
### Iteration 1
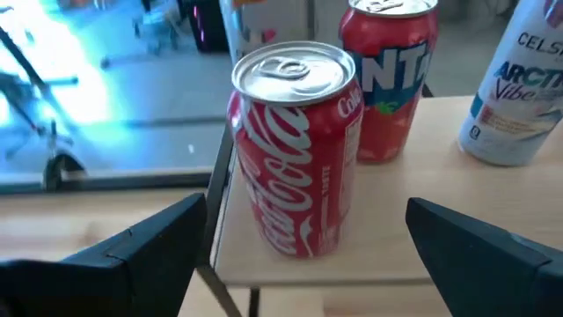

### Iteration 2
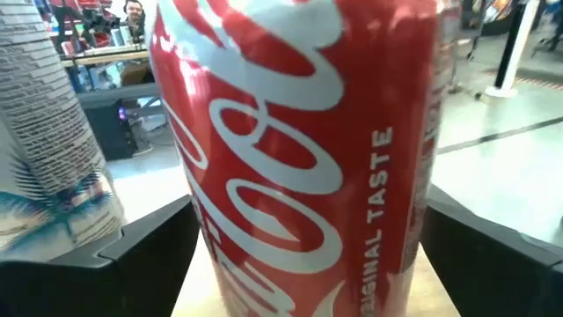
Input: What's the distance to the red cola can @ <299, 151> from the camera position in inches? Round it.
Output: 2 inches
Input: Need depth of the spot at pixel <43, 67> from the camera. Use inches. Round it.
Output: 4 inches
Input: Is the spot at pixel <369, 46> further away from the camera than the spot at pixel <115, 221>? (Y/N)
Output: N
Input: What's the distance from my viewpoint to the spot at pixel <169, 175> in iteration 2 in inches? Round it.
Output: 88 inches
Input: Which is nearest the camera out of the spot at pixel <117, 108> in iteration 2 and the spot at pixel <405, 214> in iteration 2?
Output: the spot at pixel <405, 214> in iteration 2
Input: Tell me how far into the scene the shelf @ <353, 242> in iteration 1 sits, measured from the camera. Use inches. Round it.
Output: 8 inches
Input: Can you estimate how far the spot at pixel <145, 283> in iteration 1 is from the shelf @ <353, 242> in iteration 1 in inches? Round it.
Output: 6 inches
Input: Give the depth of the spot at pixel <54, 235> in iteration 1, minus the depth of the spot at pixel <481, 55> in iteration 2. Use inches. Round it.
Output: -135 inches
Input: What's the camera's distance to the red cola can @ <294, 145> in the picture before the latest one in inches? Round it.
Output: 5 inches
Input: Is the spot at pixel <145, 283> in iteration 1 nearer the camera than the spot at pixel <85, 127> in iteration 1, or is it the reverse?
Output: the spot at pixel <145, 283> in iteration 1
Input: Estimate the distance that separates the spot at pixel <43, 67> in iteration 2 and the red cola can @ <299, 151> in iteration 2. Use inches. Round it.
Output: 4 inches
